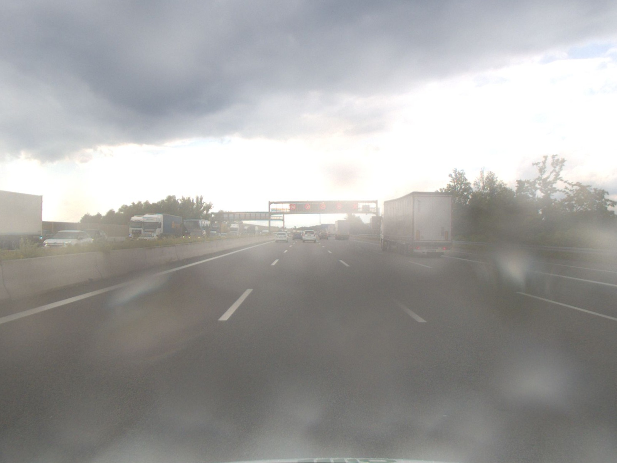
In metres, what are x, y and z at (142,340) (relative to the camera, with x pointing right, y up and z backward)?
(-2.36, -1.47, -8.86)

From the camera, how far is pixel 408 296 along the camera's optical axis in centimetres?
1535

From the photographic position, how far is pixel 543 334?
31.5ft

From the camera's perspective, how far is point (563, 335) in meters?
9.56

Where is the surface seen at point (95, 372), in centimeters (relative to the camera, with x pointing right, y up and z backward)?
(-234, -147, -688)

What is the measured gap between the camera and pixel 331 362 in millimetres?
7423

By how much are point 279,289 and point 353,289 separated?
205cm

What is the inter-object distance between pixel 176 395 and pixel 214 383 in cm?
58

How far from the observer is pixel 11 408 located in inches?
217

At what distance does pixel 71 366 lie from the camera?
282 inches

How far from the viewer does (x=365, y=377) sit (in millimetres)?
6708

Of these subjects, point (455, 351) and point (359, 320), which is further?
point (359, 320)

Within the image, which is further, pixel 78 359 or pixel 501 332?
pixel 501 332

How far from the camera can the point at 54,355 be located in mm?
7774

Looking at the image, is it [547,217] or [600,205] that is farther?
[547,217]

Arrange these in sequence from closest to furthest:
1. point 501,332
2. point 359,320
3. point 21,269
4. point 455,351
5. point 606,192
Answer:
point 455,351
point 501,332
point 359,320
point 21,269
point 606,192

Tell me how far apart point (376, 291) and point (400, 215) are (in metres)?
22.2

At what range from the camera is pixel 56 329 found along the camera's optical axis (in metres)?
9.73

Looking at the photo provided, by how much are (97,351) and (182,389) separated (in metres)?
2.33

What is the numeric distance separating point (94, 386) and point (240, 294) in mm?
9247

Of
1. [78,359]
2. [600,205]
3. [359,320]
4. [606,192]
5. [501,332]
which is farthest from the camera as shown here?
[606,192]

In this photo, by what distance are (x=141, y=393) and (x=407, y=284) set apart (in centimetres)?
1348

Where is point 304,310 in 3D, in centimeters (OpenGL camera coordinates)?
(-8, -149, -1229)
